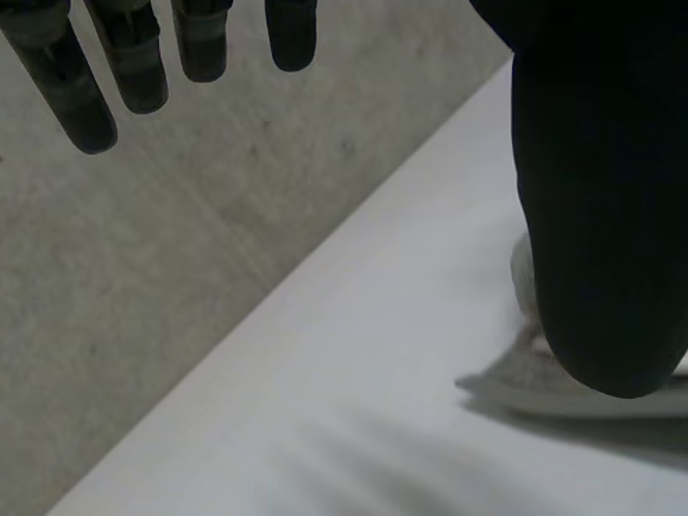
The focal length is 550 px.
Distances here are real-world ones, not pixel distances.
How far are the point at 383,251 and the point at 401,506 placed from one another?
0.329 m

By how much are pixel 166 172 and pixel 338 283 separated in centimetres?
25.4

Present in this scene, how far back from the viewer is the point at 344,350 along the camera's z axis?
44.7 centimetres

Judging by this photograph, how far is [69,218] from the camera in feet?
1.958

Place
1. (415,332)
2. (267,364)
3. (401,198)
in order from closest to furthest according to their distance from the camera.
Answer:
(415,332) < (267,364) < (401,198)

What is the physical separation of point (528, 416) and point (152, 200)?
1.674ft

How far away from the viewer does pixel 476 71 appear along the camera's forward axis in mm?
891

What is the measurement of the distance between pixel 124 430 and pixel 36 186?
0.967ft

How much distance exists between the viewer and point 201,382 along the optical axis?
1.968ft

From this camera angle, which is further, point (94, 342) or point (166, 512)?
point (94, 342)

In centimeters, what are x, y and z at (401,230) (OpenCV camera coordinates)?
(6.0, -2.9, 59.1)

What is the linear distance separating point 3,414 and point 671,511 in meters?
0.610

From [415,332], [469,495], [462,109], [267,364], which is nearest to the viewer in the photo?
[469,495]

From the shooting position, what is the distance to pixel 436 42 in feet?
2.794

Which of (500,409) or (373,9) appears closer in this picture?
(500,409)

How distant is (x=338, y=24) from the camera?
2.529ft

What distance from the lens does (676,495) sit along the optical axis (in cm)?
20.0

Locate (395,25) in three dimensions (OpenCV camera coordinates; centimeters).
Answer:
(7.4, -33.8, 81.6)

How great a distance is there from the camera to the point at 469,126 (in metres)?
0.758

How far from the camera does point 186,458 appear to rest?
46.9 centimetres

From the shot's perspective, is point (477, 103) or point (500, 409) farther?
point (477, 103)

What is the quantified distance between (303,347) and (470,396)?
0.223m

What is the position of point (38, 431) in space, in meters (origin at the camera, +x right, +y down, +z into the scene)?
(-0.338, 0.192, 0.576)
